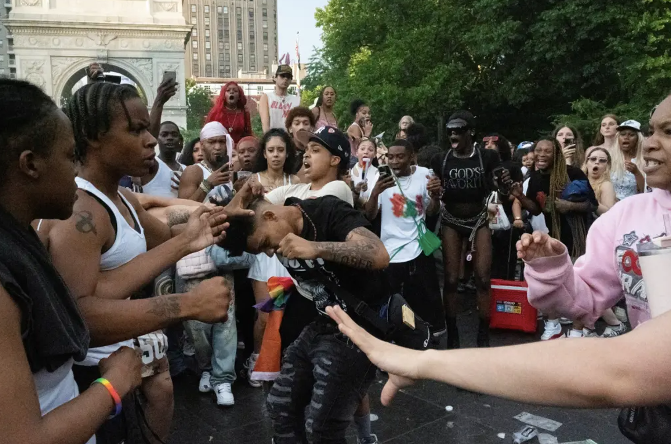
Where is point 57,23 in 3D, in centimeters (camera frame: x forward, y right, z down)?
(3422, -1678, -1199)

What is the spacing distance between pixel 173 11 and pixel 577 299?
39.9 m

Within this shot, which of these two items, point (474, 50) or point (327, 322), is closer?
point (327, 322)

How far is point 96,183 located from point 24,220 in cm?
78

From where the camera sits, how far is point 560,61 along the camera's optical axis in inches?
768

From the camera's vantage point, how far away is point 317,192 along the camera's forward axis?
3.99 m

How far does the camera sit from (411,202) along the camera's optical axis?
5.78 m

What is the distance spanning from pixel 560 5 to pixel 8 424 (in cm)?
2049

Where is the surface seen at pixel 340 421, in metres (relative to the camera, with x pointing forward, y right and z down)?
(2.89, 0.03, 1.02)

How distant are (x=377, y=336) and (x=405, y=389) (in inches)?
80.8

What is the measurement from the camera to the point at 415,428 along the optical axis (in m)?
4.20

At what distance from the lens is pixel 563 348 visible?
1.16 metres

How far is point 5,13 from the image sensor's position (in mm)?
38875

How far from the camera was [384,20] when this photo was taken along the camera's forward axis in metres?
28.4

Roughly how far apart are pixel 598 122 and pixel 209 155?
12.4 meters

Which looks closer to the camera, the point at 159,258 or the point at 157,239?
the point at 159,258

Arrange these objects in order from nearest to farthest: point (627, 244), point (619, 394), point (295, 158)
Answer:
point (619, 394) → point (627, 244) → point (295, 158)

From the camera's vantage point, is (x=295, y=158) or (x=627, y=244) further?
(x=295, y=158)

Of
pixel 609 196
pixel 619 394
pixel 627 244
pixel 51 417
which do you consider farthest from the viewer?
pixel 609 196

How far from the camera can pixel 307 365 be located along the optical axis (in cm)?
304

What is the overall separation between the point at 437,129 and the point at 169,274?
22014 millimetres

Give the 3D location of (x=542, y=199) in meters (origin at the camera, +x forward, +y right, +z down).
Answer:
(6.45, 2.35, -0.26)

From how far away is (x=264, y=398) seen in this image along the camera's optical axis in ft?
15.9
